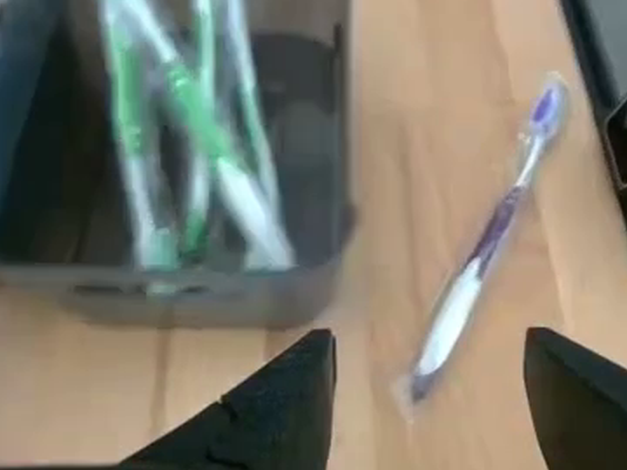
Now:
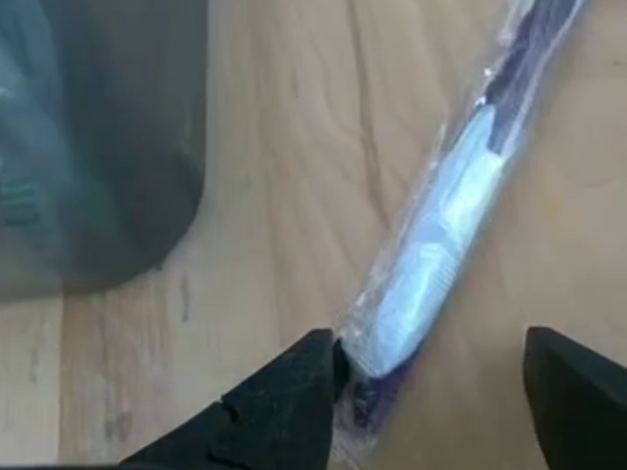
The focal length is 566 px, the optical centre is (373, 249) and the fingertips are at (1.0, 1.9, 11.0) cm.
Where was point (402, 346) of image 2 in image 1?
[440, 358]
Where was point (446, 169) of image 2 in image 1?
[459, 280]
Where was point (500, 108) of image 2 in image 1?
[481, 259]
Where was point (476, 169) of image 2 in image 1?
[470, 285]
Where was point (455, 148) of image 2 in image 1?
[464, 272]
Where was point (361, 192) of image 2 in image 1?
[411, 300]
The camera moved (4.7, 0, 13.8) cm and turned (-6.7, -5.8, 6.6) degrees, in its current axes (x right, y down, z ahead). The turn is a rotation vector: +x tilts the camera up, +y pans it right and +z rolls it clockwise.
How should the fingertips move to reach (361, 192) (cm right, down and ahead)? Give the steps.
Same point in image 1: (411, 300)
Lens distortion: small
Without the rotation = (411, 300) rotated by (6.7, 5.8, -6.6) degrees = (471, 226)
Shift in x = 471 - 361 = 110 px
Pixels from centre = 471 - 373 = 98 px
Depth = (focal length × move right - pixels from centre × move ahead) / shift = (566 × 4.7 - 98 × 13.8) / 110 = (2660.2 - 1352.4) / 110 = 1307.8 / 110 = 11.9 cm
Right of the camera = (x - centre x) × depth / focal length = (361 - 373) × 11.9 / 566 = -0.3 cm
Down from the camera = (y - centre y) × depth / focal length = (192 - 249) × 11.9 / 566 = -1.2 cm
From the fingertips = (right, down, depth) - fingertips = (-0.3, -1.2, 11.9) - (1.0, 1.9, 11.0) = (-1.3, -3.1, 0.9) cm
Would closing now pinch that exact spot? no
